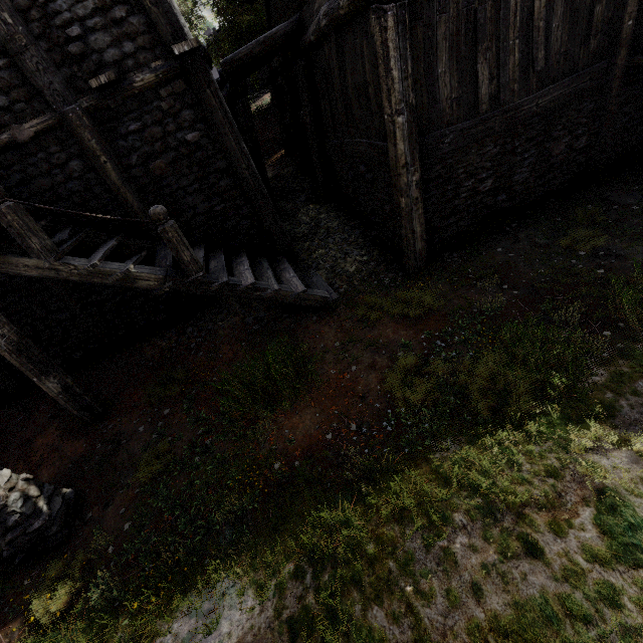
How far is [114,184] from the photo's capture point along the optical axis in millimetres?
6707

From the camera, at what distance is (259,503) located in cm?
448

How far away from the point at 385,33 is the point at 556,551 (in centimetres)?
723

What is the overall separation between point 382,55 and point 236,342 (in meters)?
6.11

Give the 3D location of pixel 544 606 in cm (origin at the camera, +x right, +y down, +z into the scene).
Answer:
(197, 252, 285)

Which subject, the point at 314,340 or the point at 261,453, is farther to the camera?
the point at 314,340

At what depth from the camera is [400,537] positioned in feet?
11.7

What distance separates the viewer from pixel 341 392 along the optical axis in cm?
555

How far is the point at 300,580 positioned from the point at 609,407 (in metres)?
4.18

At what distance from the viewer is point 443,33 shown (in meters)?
5.52

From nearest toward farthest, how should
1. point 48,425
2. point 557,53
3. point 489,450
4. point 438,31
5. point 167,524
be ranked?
point 489,450 < point 167,524 < point 438,31 < point 557,53 < point 48,425

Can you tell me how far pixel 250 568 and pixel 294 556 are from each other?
64 centimetres

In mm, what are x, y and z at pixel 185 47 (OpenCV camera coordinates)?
(-2402, -4830, 5672)

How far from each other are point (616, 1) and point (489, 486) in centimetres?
907

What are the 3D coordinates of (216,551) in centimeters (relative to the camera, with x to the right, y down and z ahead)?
(-136, 298, 417)

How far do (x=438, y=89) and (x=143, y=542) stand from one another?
29.1 feet

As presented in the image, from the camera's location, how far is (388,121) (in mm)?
5805

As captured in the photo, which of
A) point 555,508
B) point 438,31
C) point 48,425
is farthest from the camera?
point 48,425

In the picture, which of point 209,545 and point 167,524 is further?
point 167,524

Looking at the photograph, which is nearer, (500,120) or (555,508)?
(555,508)

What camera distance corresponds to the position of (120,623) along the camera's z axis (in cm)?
374

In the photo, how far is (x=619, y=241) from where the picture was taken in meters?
6.20

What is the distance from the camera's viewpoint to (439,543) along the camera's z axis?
11.2ft
